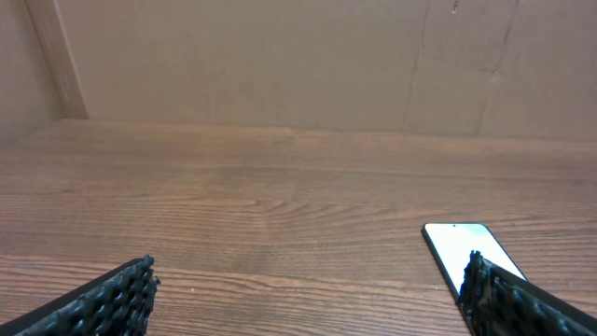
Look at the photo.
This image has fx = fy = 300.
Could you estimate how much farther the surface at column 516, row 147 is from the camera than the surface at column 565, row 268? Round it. 24 centimetres.
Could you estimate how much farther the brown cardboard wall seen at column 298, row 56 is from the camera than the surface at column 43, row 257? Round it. 23 centimetres.
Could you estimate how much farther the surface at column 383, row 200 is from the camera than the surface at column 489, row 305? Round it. 33 centimetres.
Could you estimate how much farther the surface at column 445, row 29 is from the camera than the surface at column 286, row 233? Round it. 16 centimetres.
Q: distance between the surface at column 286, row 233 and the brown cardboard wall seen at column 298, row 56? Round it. 34 centimetres.
